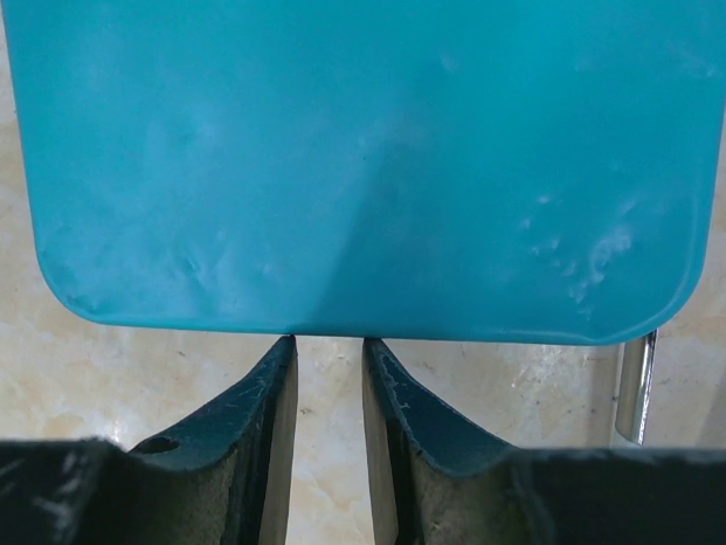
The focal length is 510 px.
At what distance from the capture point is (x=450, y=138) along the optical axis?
5.07 inches

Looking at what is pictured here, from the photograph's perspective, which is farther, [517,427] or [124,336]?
[124,336]

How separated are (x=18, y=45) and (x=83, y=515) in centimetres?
15.3

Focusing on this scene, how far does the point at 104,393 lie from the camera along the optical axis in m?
0.227

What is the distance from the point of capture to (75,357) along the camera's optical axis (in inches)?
8.92

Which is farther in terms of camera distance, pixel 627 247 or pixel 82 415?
pixel 82 415

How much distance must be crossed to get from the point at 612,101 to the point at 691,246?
0.041 meters

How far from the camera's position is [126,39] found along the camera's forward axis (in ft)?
0.438

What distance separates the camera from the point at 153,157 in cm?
13.9

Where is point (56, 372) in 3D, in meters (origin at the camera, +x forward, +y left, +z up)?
(0.229, 0.144, -0.047)

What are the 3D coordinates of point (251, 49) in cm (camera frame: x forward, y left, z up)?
(13.0, 2.9, 5.8)

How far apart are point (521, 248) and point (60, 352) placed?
21.0cm

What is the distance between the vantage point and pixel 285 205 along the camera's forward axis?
13.7 cm

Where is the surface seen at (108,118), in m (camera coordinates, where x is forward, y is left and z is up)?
(0.138, 0.071, 0.043)

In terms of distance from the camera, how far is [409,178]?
132 millimetres

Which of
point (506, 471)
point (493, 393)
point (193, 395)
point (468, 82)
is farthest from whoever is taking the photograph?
point (193, 395)

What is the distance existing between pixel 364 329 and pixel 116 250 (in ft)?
0.250

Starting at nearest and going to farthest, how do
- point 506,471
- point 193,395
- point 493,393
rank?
point 506,471, point 493,393, point 193,395

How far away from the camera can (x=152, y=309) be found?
0.148m

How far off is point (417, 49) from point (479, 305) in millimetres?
67

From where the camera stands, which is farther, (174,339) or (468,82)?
(174,339)

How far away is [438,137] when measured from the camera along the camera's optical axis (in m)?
0.129

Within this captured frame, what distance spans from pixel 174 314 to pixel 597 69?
0.425 ft
